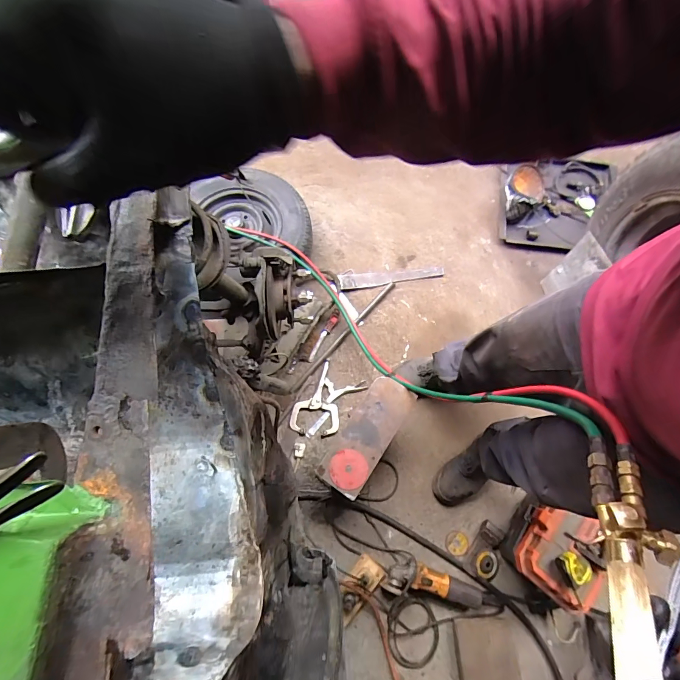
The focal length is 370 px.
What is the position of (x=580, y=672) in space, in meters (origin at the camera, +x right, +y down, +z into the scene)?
(0.669, 0.924, 1.018)

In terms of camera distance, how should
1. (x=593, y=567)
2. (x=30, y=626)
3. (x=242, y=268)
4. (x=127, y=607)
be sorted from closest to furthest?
(x=30, y=626) < (x=127, y=607) < (x=242, y=268) < (x=593, y=567)

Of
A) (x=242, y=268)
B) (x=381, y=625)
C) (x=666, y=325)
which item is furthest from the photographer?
(x=381, y=625)

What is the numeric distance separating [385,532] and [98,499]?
1098 mm

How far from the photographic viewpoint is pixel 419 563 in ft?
3.605

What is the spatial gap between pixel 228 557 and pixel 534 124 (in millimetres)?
424

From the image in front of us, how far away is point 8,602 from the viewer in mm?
166

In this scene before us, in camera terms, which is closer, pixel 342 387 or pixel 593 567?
pixel 593 567

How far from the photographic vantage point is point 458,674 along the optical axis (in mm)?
1021

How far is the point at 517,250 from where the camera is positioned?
5.038 feet

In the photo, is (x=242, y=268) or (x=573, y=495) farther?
(x=242, y=268)

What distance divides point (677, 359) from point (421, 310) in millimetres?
1115

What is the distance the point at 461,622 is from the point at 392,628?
201mm

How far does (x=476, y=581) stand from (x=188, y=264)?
1238 millimetres

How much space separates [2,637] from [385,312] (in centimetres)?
130.7

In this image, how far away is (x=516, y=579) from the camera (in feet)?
3.634

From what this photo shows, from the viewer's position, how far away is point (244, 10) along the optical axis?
17.5cm

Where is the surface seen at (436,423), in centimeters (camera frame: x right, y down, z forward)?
(32.9, 28.3, 124.8)

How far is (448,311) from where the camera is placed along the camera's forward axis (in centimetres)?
142.2

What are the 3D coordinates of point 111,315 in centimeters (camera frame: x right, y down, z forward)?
(-15.4, -1.6, 24.7)

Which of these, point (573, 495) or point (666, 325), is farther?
point (573, 495)

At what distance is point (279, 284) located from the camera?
0.857 meters

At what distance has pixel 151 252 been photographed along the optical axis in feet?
0.869
